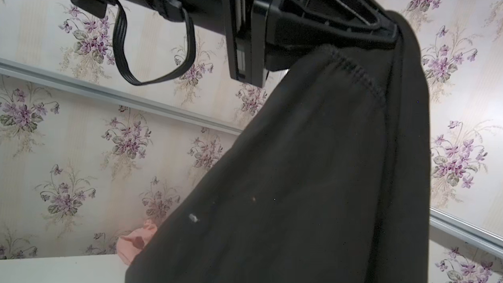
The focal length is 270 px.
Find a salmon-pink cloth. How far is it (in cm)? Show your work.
Position in the image: (132, 242)
Opposite edges: (119, 256), (151, 220)
Apparent size = √((151 - 119)² + (256 - 220)²) = 48 px
Real size ≈ 13.1 cm
Distance = focal length · real size / apparent size = 270 · 13.1 / 48 = 73.7 cm
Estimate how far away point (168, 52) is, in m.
0.711
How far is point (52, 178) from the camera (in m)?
0.648
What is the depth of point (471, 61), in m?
0.590
